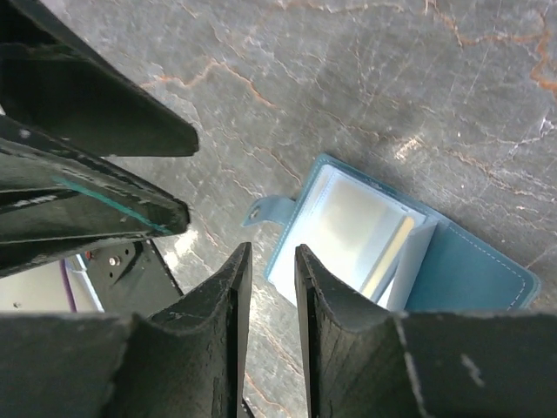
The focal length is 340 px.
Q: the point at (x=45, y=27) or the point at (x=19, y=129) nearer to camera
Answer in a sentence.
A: Of the point at (x=45, y=27) and the point at (x=19, y=129), nearest the camera position is the point at (x=19, y=129).
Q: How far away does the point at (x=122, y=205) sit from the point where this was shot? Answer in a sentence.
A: The point at (x=122, y=205) has a depth from the camera of 0.108 m.
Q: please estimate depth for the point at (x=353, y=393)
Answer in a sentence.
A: From the viewpoint of this photo, the point at (x=353, y=393) is 0.057 m away.
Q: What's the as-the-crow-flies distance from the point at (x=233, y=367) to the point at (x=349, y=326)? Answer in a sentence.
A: Between the point at (x=233, y=367) and the point at (x=349, y=326), the distance is 0.043 m.
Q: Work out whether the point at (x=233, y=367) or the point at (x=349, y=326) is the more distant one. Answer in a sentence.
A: Of the point at (x=233, y=367) and the point at (x=349, y=326), the camera is farther from the point at (x=233, y=367).
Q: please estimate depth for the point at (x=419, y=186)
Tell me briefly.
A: The point at (x=419, y=186) is at a depth of 0.204 m.
